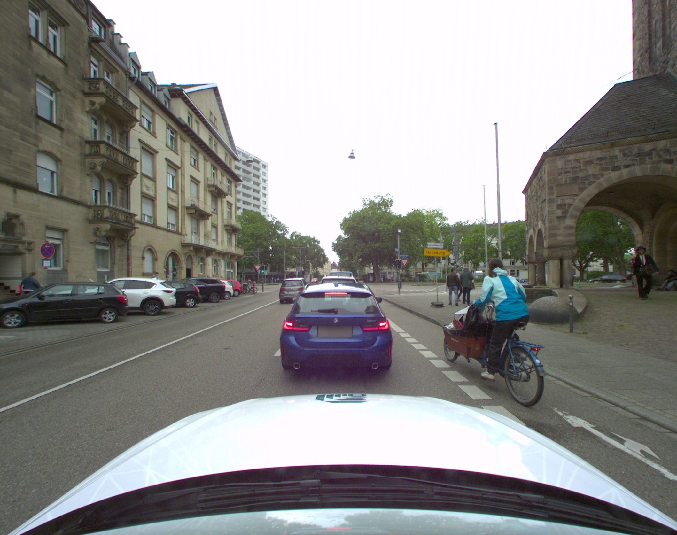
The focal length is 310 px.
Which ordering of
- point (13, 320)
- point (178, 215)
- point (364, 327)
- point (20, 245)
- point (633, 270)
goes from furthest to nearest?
point (178, 215) → point (20, 245) → point (633, 270) → point (13, 320) → point (364, 327)

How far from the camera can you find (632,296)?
11795 mm

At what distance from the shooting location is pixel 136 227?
20327 mm

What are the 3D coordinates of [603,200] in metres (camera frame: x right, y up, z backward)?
(14.82, 3.68, -17.58)

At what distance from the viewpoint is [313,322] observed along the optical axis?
441 cm

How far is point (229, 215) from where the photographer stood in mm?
42365

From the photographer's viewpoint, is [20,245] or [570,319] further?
[20,245]

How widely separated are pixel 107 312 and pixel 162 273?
49.8ft

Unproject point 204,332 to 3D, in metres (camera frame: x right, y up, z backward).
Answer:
(-4.02, -1.92, -9.17)

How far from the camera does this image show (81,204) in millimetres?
17330

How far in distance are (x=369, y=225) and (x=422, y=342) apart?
63.6 metres

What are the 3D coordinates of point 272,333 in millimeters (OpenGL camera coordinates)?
(-1861, -1826, -8620)

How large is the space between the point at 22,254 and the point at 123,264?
6.30m

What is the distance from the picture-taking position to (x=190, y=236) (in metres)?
28.4

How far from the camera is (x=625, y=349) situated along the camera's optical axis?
5.96 meters

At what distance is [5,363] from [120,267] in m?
16.2

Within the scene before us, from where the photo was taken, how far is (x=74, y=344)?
26.2 feet

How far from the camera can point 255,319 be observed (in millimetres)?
11775

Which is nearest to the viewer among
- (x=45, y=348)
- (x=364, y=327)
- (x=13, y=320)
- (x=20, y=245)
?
(x=364, y=327)

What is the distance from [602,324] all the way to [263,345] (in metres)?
8.76

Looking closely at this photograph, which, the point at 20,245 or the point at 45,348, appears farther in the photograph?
the point at 20,245

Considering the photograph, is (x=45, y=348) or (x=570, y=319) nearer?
(x=45, y=348)

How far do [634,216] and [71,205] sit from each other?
30814 millimetres
